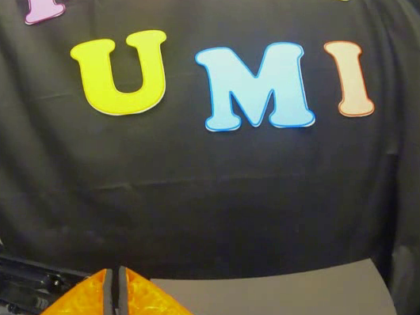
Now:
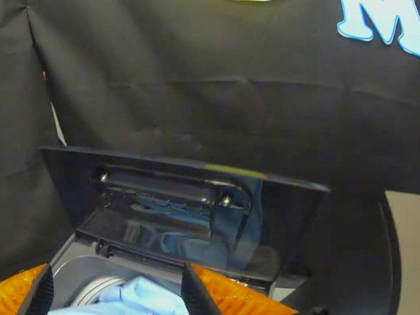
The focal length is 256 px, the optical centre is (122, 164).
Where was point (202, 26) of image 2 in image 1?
[87, 141]
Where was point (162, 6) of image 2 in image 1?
[60, 126]
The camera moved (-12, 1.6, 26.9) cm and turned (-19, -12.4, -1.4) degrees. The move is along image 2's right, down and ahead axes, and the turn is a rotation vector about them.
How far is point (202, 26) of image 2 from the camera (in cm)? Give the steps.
Same point in image 1: (87, 141)
Lens distortion: too large to triangulate
Depth by eye ≈ 48.7 cm
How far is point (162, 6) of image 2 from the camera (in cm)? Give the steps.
Same point in image 1: (60, 126)
Lens distortion: too large to triangulate
Depth by eye ≈ 48.3 cm
